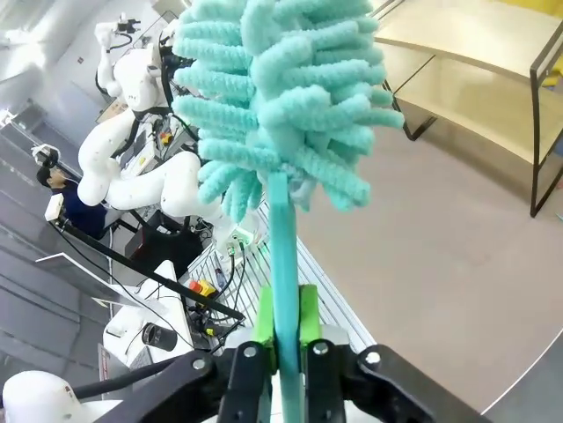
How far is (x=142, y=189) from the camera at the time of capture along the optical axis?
3.320 feet

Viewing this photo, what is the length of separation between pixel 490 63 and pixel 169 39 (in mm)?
741

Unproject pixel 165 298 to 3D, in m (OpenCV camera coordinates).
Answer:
(-0.455, 0.313, 1.165)

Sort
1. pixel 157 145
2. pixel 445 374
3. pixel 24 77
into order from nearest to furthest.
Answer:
pixel 445 374 < pixel 157 145 < pixel 24 77

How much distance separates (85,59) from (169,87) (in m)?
5.916

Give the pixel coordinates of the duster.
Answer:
(282, 97)

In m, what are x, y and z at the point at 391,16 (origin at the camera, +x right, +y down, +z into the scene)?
(0.233, -0.428, 0.553)

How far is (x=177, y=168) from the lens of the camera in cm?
100.7

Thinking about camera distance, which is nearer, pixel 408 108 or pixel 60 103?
pixel 408 108

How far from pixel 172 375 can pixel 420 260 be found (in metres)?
0.638

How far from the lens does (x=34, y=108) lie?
4646 millimetres

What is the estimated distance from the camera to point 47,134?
4573 millimetres

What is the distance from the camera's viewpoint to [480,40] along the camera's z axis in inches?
14.77

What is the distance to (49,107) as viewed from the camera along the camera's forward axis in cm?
486.2

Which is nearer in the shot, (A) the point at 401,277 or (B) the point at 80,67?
(A) the point at 401,277

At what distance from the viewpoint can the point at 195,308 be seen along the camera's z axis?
1.135m

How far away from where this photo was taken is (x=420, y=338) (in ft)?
1.805

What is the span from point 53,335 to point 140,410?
3880 mm
